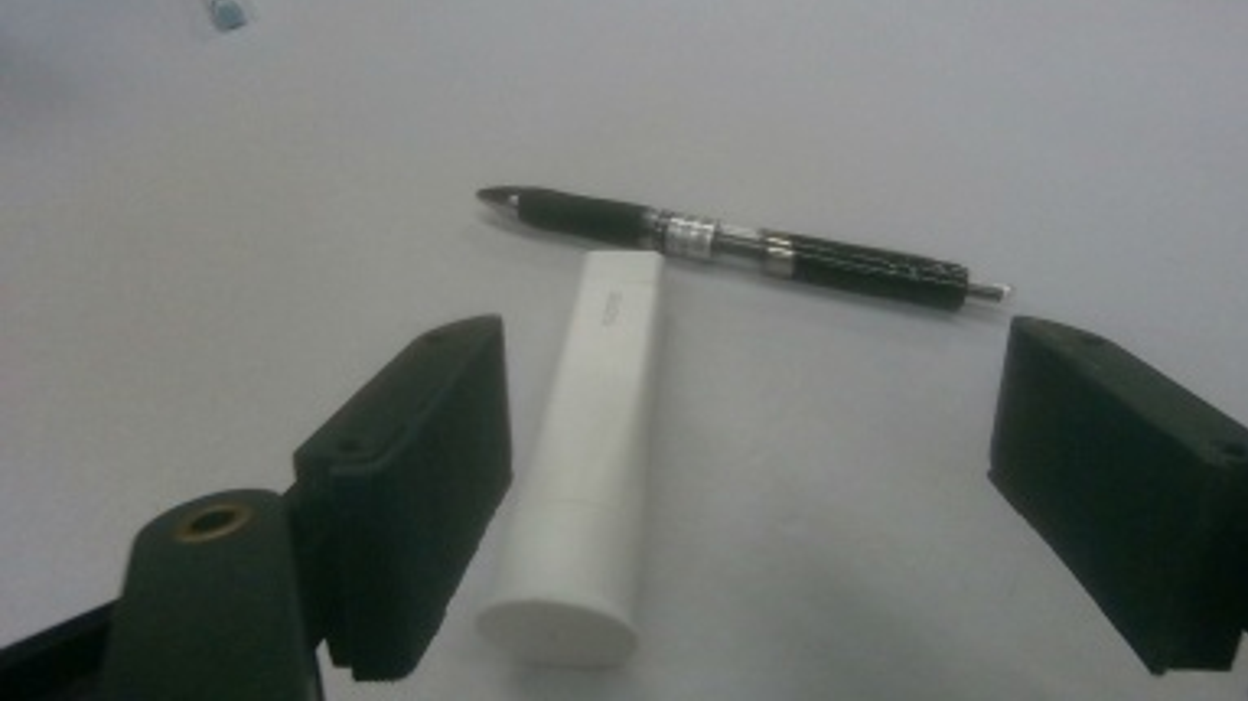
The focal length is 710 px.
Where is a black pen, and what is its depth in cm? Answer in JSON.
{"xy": [741, 246], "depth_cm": 19.3}
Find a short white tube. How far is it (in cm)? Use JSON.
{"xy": [581, 451], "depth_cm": 13.0}
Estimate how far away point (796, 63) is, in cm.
27.3
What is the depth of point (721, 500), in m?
0.149
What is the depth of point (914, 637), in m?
0.128
